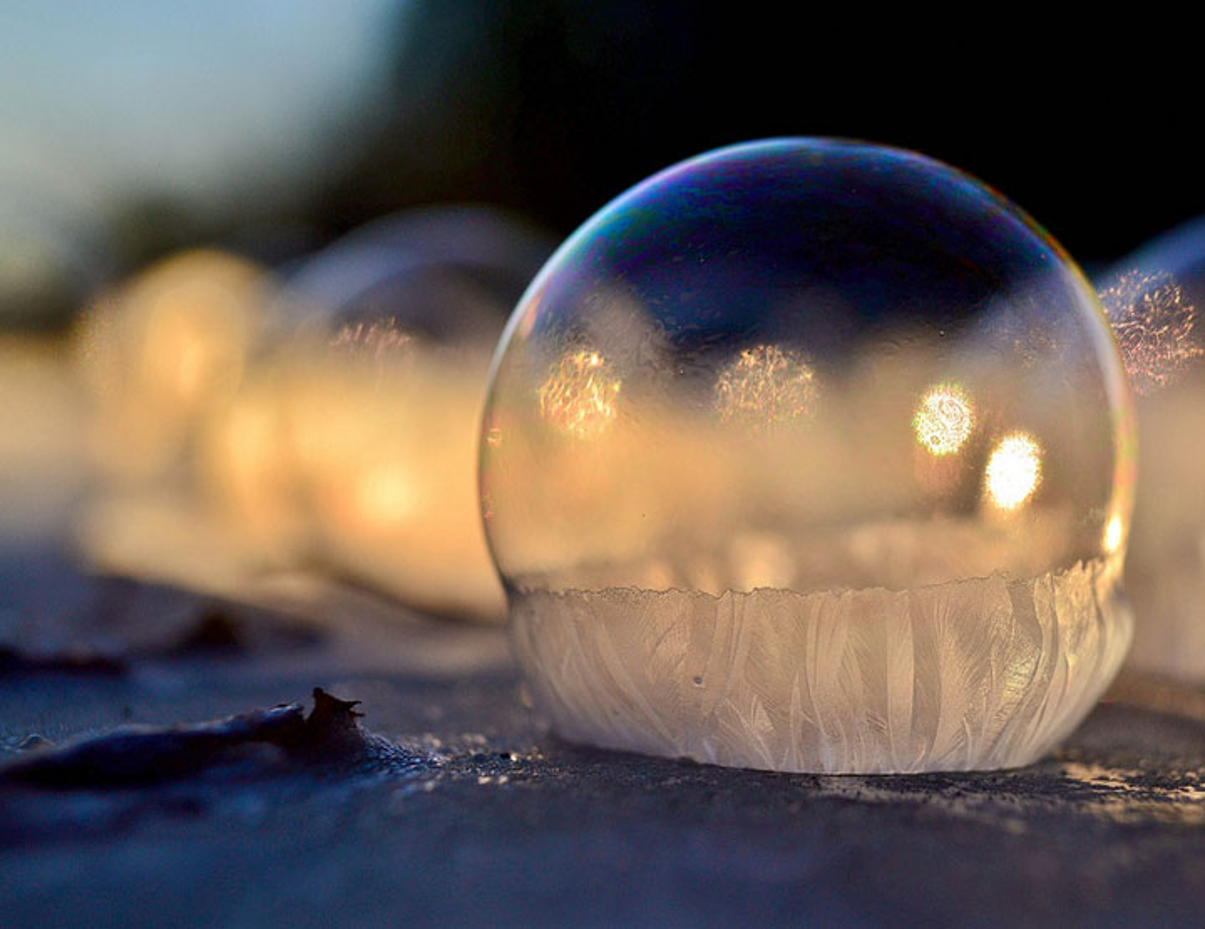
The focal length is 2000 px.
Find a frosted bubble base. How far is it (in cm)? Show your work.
Pixel: (827, 670)
Edge pixels: (526, 675), (1118, 665)
Size in the image = √((1118 − 526)² + (675 − 665)²) = 592 px
True size ≈ 5.7 cm
Depth = focal length × true size ÷ size in the image = 2000 × 5.7 ÷ 592 = 19.3 cm
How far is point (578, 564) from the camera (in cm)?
20.0
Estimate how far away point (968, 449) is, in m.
0.189
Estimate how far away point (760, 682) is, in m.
0.190
